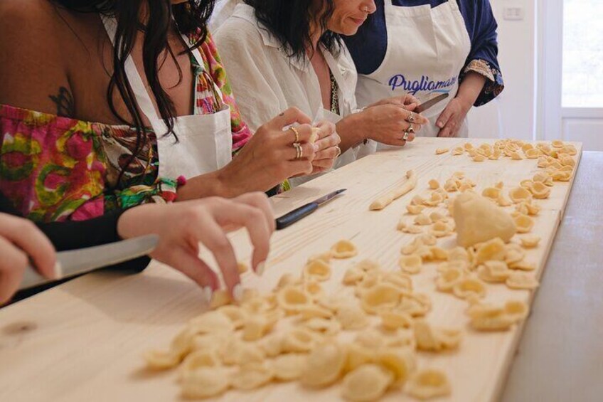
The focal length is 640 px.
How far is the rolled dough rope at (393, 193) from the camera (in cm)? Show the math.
Edges: (370, 211), (414, 172)
True size ≈ 10.2 cm
Size in the image = √((414 − 370)² + (211 − 172)²) = 59 px
Distance = focal length × true size / size in the image = 640 × 10.2 / 59 = 110.6 cm
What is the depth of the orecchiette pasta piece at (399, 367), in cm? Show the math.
Edges: (375, 360), (415, 360)
True size ≈ 3.1 cm
Size in the image = 415 − 375 = 40 px
Distance = focal length × true size / size in the image = 640 × 3.1 / 40 = 49.6 cm
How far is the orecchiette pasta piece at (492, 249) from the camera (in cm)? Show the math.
Edges: (474, 255), (506, 248)
True size ≈ 3.8 cm
Size in the image = √((506 − 474)² + (255 − 248)²) = 33 px
Distance = focal length × true size / size in the image = 640 × 3.8 / 33 = 73.7 cm
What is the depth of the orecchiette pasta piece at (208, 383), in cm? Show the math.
Edges: (180, 383), (230, 383)
True size ≈ 4.0 cm
Size in the image = 230 − 180 = 50 px
Distance = focal length × true size / size in the image = 640 × 4.0 / 50 = 51.2 cm
